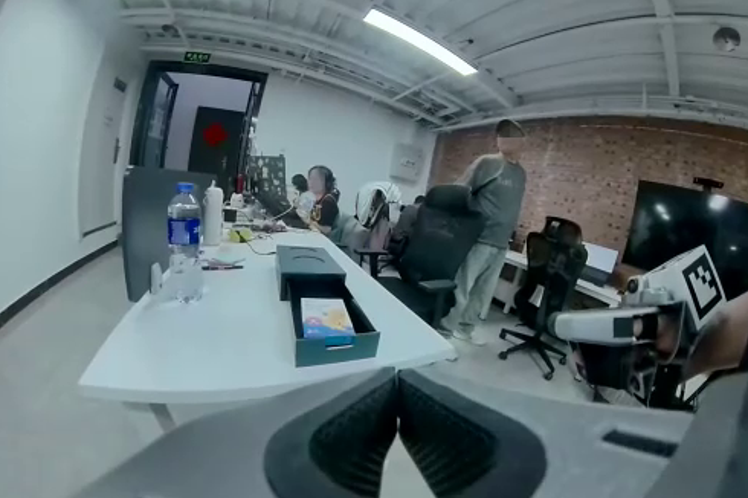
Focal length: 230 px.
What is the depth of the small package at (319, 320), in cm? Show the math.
Real size ~ 8.5 cm
Endpoints: (303, 320), (350, 320)
Size in pixels = 350 - 303 = 47 px
Distance from the camera = focal length * real size / size in pixels = 230 * 8.5 / 47 = 41.6 cm
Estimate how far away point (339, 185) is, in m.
3.667
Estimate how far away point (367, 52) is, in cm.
222.8
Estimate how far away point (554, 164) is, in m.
2.366
